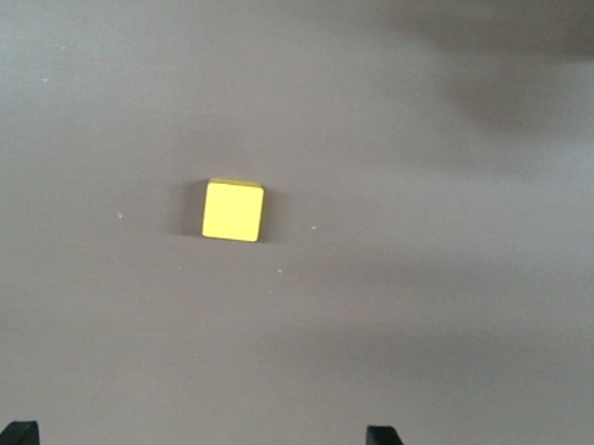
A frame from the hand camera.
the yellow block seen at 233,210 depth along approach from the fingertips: 34.5 cm
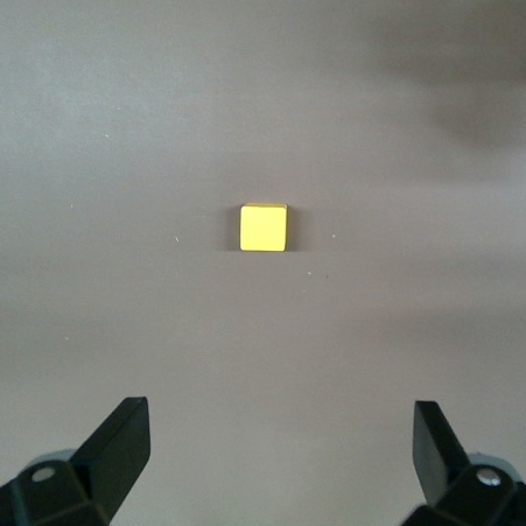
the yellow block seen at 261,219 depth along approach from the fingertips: 34.9 cm
